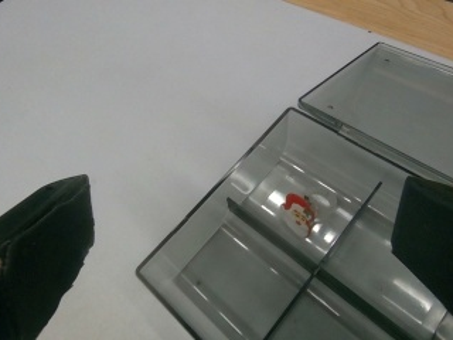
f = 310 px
estimated depth of the small Santa charm (millimeters) = 184
the small Santa charm real width (millimeters) = 19
